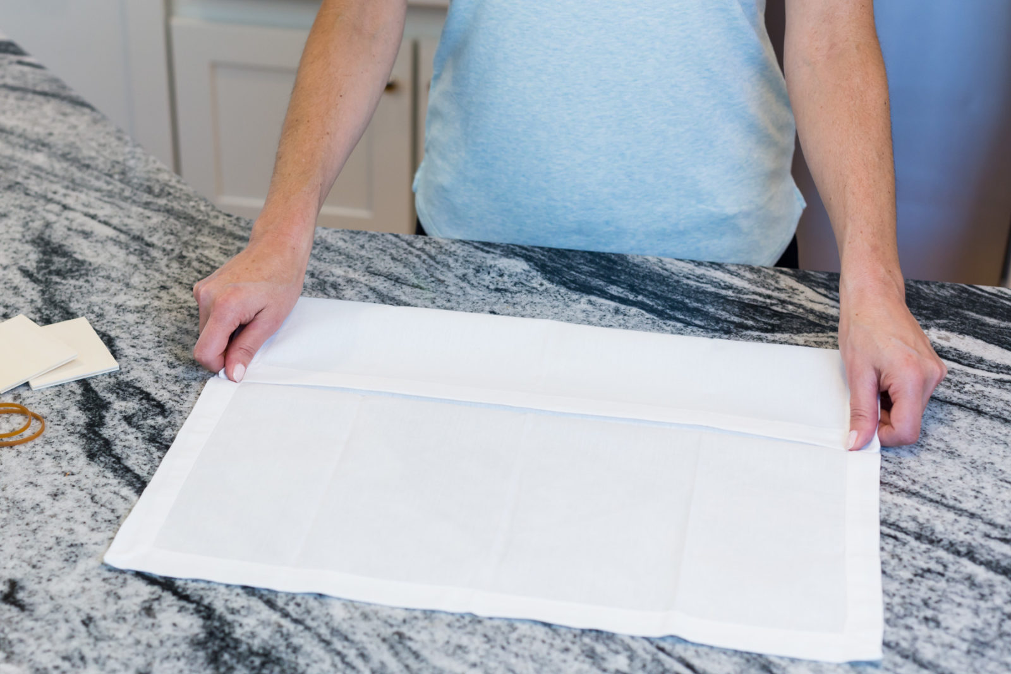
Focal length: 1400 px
the point at (792,442) depth = 95cm
the white cloth at (530,480) depth = 91cm
the cream colored card at (84,358) depth = 104cm
the point at (200,424) depth = 96cm
the point at (646,59) depth = 122cm
